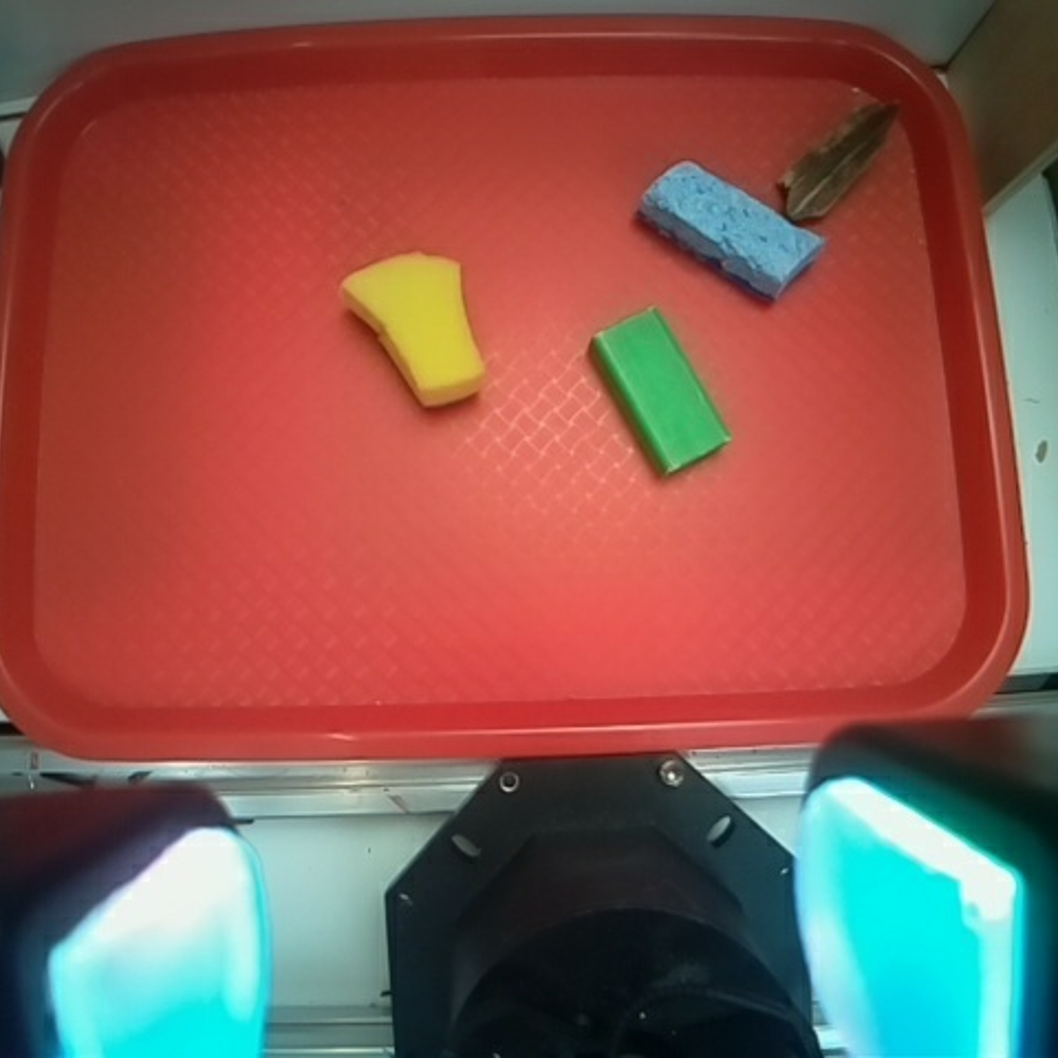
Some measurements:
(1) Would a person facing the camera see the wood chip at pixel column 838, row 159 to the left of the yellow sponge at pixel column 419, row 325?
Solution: Yes.
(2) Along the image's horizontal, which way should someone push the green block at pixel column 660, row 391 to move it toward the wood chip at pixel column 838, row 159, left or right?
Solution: Right.
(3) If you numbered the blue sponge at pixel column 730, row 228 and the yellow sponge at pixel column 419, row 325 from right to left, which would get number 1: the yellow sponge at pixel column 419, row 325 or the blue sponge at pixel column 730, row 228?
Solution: The blue sponge.
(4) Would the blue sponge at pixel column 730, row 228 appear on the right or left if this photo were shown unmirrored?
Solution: Right.
